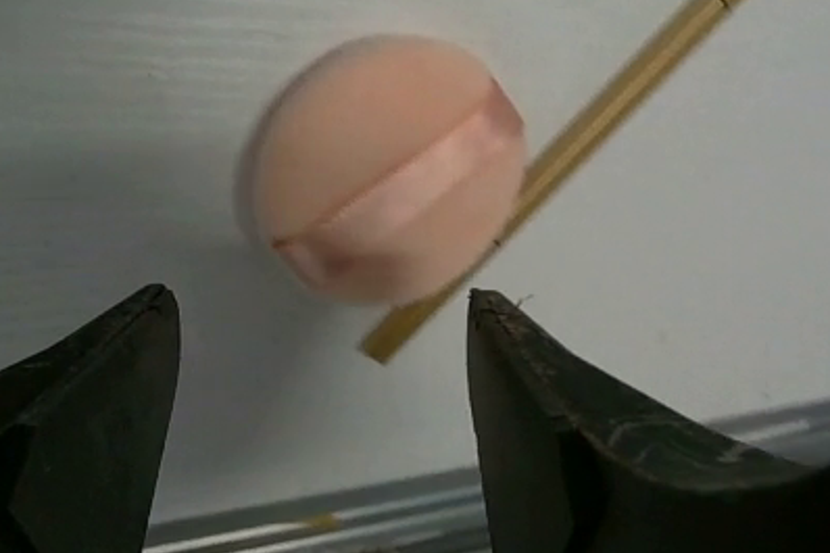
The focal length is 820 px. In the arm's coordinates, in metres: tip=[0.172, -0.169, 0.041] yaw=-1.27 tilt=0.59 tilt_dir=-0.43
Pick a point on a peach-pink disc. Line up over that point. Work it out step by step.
Peach-pink disc: pixel (382, 190)
Where the gripper would land: (283, 258)
Error right in the picture ≈ 0.020 m
Error up in the picture ≈ 0.011 m
Picture right, in the arm's axes = (cos(yaw), sin(yaw)) = (cos(-1.27), sin(-1.27)) = (0.296, -0.955)
Picture up, in the arm's axes = (-sin(yaw), cos(yaw)) = (0.955, 0.296)
Move = error right × picture right + error up × picture up = 0.020 × (0.296, -0.955) + 0.011 × (0.955, 0.296) = (0.016, -0.016) m
New position = tip + move = (0.172, -0.169) + (0.016, -0.016) = (0.188, -0.185) m
Distance to move = √(0.016² + (-0.016)²) = 0.023 m
Lined up already (within 0.02 m)? 0.023 ≥ 0.02, so no
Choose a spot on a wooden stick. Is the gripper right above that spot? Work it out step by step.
Wooden stick: pixel (616, 103)
Where the gripper would land: (283, 258)
Error right in the picture ≈ 0.082 m
Error up in the picture ≈ 0.021 m
Picture right, in the arm's axes = (cos(yaw), sin(yaw)) = (cos(-1.27), sin(-1.27)) = (0.296, -0.955)
Picture up, in the arm's axes = (-sin(yaw), cos(yaw)) = (0.955, 0.296)
Move = error right × picture right + error up × picture up = 0.082 × (0.296, -0.955) + 0.021 × (0.955, 0.296) = (0.044, -0.072) m
New position = tip + move = (0.172, -0.169) + (0.044, -0.072) = (0.216, -0.241) m
Distance to move = √(0.044² + (-0.072)²) = 0.084 m
Lined up (within 0.02 m)? 0.084 ≥ 0.02, so no
